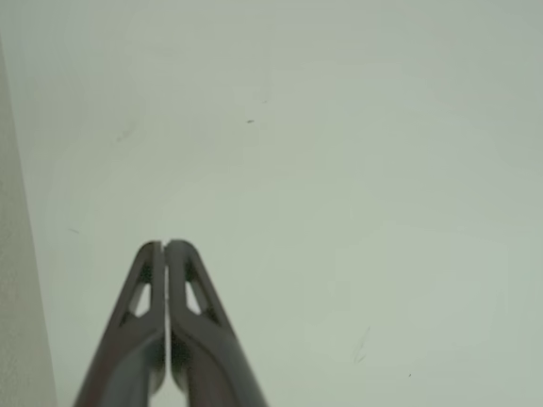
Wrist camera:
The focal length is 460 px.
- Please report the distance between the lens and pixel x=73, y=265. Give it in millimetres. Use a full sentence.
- Seen from the camera, pixel x=73, y=265 lies at a depth of 663 millimetres.
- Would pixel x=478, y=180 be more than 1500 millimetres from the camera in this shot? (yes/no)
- No.
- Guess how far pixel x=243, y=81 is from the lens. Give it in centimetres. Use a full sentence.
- Pixel x=243, y=81 sits 56.3 centimetres from the camera.
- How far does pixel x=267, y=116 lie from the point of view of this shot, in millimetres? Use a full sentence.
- Pixel x=267, y=116 sits 593 millimetres from the camera.
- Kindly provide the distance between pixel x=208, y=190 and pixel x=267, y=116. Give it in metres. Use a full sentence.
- The Euclidean distance from pixel x=208, y=190 to pixel x=267, y=116 measures 0.128 metres.
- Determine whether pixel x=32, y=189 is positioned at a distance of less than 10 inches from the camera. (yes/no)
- No.
